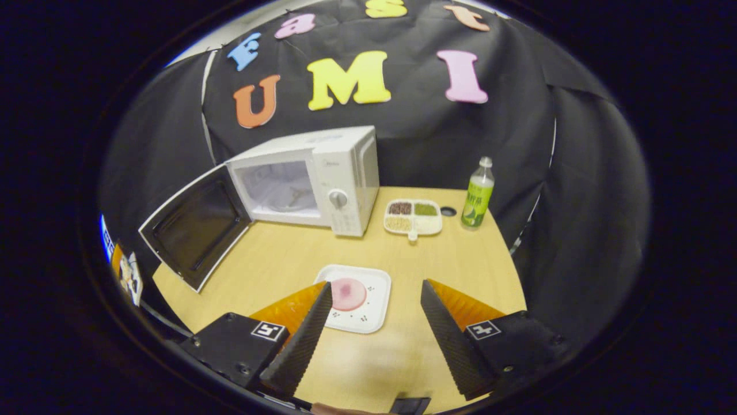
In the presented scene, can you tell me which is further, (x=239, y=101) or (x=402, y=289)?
(x=239, y=101)

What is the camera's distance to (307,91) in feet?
2.030

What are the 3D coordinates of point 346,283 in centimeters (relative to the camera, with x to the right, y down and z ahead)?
(-5.0, 17.1, 35.5)

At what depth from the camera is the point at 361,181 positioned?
1.430 ft

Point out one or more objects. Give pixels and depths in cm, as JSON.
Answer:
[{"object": "white square plate", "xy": [377, 303], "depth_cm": 31.0}]

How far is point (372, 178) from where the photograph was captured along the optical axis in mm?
559

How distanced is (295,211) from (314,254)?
0.170 metres

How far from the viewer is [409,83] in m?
0.529

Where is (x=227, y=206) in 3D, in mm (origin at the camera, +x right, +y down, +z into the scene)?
(-465, -18, 465)

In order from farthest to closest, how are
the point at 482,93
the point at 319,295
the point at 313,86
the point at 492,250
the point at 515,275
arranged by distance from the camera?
1. the point at 313,86
2. the point at 482,93
3. the point at 492,250
4. the point at 515,275
5. the point at 319,295

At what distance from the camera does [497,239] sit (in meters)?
0.417

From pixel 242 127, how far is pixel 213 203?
24.74 inches

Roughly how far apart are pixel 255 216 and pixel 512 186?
1.059 m

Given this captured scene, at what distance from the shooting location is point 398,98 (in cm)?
58.3

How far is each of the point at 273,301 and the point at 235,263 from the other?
21.1 cm

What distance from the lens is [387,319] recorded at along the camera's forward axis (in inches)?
11.01

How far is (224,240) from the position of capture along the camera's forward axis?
1.419 ft

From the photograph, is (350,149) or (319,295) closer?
(319,295)
